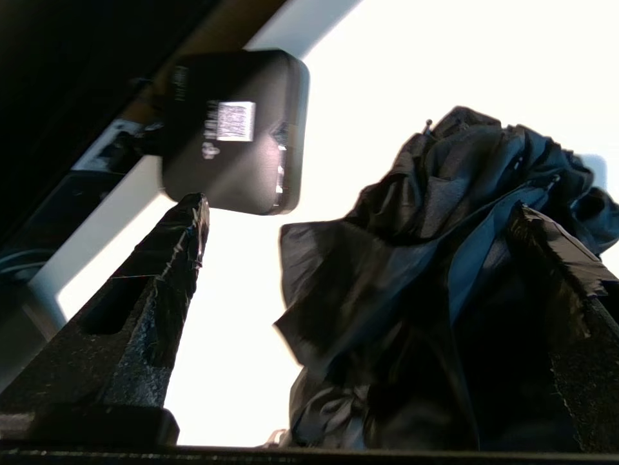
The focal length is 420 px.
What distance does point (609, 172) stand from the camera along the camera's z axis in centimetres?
21.9

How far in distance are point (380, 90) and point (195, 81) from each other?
0.401ft

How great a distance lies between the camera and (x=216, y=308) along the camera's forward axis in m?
0.328

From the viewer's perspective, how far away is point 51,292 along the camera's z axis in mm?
404

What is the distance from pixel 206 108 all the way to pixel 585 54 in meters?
0.225

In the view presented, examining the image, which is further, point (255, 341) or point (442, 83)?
point (255, 341)

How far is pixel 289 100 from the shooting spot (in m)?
0.252

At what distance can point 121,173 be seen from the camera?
1.201ft

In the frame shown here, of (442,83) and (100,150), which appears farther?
(100,150)

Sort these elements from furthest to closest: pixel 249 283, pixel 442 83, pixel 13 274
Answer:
pixel 13 274 > pixel 249 283 > pixel 442 83

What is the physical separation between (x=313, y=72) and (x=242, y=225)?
0.390 feet

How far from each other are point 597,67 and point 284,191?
0.188 m

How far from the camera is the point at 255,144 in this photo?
26.3 cm

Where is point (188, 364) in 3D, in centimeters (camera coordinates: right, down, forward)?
(-10.0, 10.9, 34.6)

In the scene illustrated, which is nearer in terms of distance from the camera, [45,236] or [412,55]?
[412,55]

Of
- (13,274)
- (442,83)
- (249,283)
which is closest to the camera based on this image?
(442,83)

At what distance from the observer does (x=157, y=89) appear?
1.056ft

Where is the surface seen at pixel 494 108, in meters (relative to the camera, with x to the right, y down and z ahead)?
(0.107, -0.072, 0.238)

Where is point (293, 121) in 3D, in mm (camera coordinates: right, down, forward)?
(-10, -69, 262)

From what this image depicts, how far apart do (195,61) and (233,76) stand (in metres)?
0.035

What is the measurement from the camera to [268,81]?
9.90 inches

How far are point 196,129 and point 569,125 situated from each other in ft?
0.746

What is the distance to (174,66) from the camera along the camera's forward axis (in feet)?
0.941
